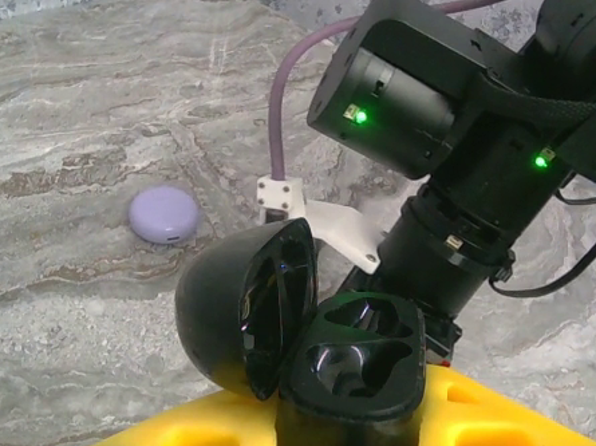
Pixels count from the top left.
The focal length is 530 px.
(1) How broad is the pale lilac round puck at x=164, y=212?
a: 4.9 cm b: 9.9 cm
Solution: a
(2) What's the depth of the pale lilac round puck at x=164, y=212 in this frame?
a: 38.2 cm b: 17.4 cm c: 7.9 cm d: 83.6 cm
Solution: a
